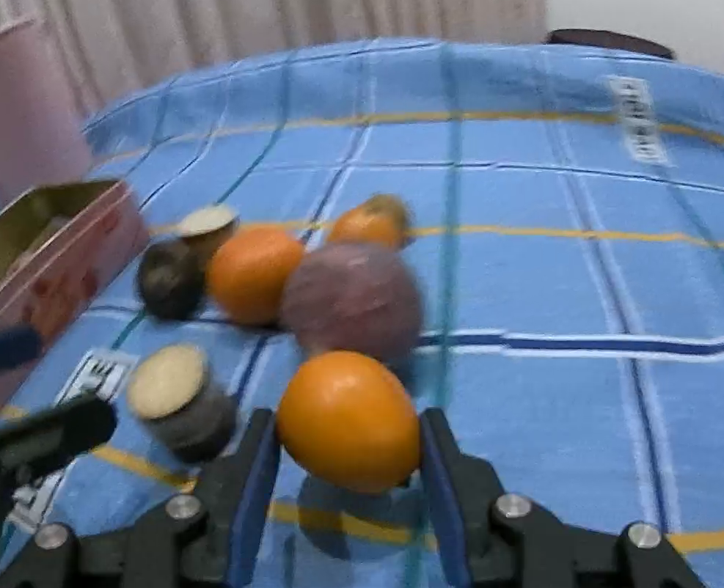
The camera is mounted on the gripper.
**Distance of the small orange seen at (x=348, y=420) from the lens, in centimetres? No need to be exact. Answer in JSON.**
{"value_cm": 10}

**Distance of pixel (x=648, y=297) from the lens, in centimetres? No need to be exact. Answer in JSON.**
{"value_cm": 17}

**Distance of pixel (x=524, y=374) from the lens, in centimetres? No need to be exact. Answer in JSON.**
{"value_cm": 16}

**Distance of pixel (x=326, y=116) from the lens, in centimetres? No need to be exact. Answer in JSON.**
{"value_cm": 38}

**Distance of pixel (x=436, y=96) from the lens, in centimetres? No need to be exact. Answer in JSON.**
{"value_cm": 35}

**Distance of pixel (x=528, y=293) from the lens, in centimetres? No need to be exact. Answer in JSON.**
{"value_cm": 19}

